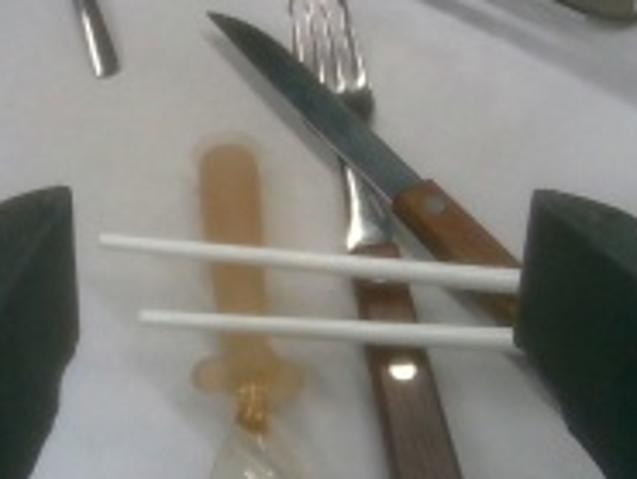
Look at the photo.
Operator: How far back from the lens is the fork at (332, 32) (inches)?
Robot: 10.4 in
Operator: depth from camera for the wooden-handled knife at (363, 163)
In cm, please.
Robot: 22.1 cm
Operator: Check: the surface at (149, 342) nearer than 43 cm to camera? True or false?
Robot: true
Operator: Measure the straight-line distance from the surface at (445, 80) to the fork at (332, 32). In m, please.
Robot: 0.045 m
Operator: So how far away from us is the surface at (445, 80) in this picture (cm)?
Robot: 24.9 cm
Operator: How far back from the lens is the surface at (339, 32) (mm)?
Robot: 262 mm
